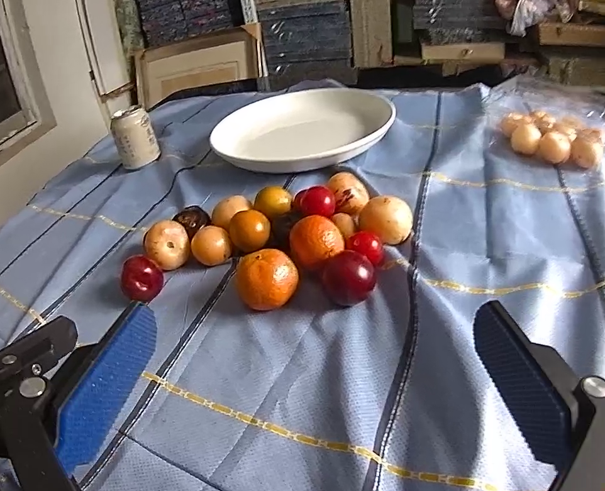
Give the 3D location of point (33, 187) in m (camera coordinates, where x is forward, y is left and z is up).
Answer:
(1.260, 1.075, 0.193)

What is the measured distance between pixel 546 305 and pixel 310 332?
17.8 cm

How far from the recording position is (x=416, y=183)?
1.330 ft

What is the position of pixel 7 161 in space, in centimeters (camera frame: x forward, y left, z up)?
(110.9, 110.7, 26.8)

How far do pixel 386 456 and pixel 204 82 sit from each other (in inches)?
66.80

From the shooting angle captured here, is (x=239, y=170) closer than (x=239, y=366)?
No

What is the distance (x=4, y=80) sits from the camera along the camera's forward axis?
1.122 metres

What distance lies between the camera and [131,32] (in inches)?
63.12

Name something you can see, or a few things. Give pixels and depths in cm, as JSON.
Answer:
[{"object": "orange", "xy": [266, 279], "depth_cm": 28.1}]

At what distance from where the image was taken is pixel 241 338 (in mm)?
283

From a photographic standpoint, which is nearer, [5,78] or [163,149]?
[163,149]

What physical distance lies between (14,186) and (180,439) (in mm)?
1418

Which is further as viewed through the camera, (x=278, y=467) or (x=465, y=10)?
(x=465, y=10)

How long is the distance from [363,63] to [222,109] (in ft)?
3.320

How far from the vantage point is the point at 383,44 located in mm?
1444

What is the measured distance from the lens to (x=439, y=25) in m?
1.295

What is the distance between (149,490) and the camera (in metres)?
0.190

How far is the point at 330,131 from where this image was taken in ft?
1.792
